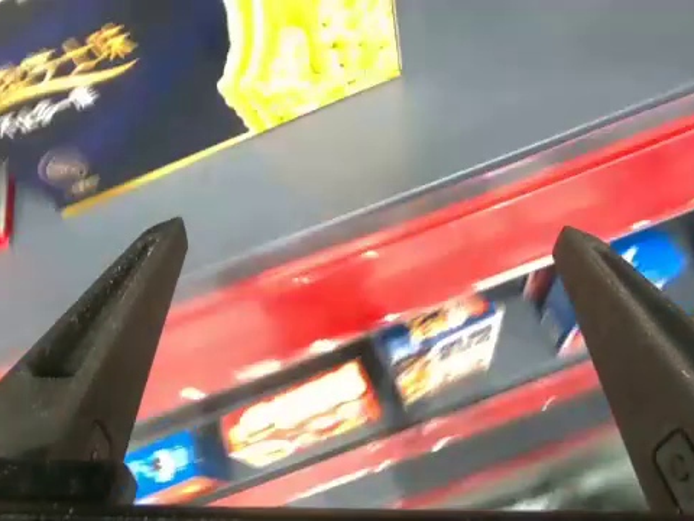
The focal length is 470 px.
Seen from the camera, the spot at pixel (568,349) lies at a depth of 52.5 cm.
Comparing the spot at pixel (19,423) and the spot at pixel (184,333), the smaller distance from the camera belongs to the spot at pixel (19,423).
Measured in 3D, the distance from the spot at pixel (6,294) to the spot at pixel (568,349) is 51.6 cm.
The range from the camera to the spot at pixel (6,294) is 19.7 cm.
